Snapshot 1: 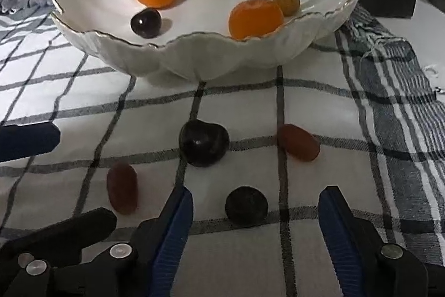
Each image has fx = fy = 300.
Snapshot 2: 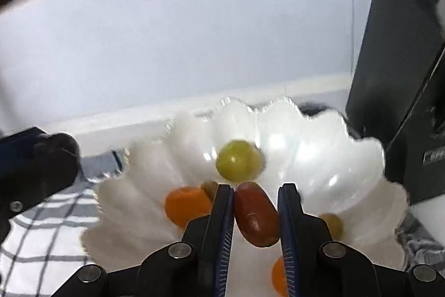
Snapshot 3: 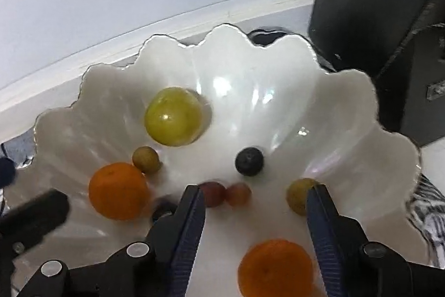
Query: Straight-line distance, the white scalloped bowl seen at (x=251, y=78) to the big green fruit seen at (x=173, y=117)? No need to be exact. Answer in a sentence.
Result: From the white scalloped bowl seen at (x=251, y=78) to the big green fruit seen at (x=173, y=117) it is 3 in.
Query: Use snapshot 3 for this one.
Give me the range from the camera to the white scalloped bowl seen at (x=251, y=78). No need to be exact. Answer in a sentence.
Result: Seen from the camera, the white scalloped bowl seen at (x=251, y=78) lies at a depth of 10 in.
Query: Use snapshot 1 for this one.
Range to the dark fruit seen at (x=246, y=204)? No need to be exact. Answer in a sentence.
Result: The depth at the dark fruit seen at (x=246, y=204) is 6 in.
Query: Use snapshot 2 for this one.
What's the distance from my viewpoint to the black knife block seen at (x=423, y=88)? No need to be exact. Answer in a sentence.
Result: From the lens, the black knife block seen at (x=423, y=88) is about 8 in away.
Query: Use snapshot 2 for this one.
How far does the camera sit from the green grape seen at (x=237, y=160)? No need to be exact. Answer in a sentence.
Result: Seen from the camera, the green grape seen at (x=237, y=160) lies at a depth of 12 in.
